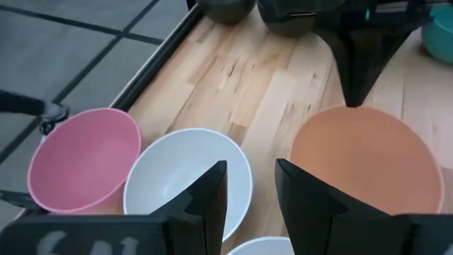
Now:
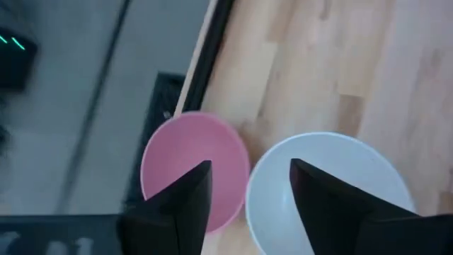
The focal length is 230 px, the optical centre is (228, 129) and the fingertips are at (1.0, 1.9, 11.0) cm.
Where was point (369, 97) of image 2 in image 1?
[250, 127]
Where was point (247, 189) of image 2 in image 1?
[131, 169]
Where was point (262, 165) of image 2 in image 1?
[151, 148]
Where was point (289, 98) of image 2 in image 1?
[194, 121]
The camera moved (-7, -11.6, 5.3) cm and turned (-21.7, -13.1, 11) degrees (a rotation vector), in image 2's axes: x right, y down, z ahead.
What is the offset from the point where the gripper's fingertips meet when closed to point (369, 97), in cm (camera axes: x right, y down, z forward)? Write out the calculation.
Same point in image 1: (250, 127)
Lens distortion: small
Without the rotation = (250, 127) rotated by (21.7, 13.1, -11) degrees = (300, 22)
Parallax in y = 22 - 97 = -75 px
Pixels from centre = 22 - 129 = -107 px
Depth = (focal length * move down - pixels from centre * move ahead) / parallax = (230 * (-11.6) - (-107) * 5.3) / (-75) = (-2668 - (-567.1)) / (-75) = -2100.9 / (-75) = 28.0 cm
Right of the camera ≈ 17.3 cm
Down from the camera ≈ -4.0 cm
Offset = (right, down, depth) - fingertips = (17.3, -4.0, 28.0) - (1.0, 1.9, 11.0) = (16.3, -5.9, 17.0) cm
Would closing now pinch that exact spot? no
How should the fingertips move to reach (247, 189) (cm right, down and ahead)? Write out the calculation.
Same point in image 1: (131, 169)
Lens distortion: small
Without the rotation = (131, 169) rotated by (21.7, 13.1, -11) degrees = (189, 93)
Parallax in y = 93 - 189 = -96 px
Pixels from centre = 93 - 129 = -36 px
Depth = (focal length * move down - pixels from centre * move ahead) / parallax = (230 * (-11.6) - (-36) * 5.3) / (-96) = (-2668 - (-190.8)) / (-96) = -2477.2 / (-96) = 25.8 cm
Right of the camera = (x - centre x) * depth / focal length = (247 - 228) * 25.8 / 230 = 2.1 cm
Down from the camera = (y - centre y) * depth / focal length = (189 - 129) * 25.8 / 230 = 6.7 cm
Offset = (right, down, depth) - fingertips = (2.1, 6.7, 25.8) - (1.0, 1.9, 11.0) = (1.1, 4.8, 14.8) cm
Would closing now pinch that exact spot? no
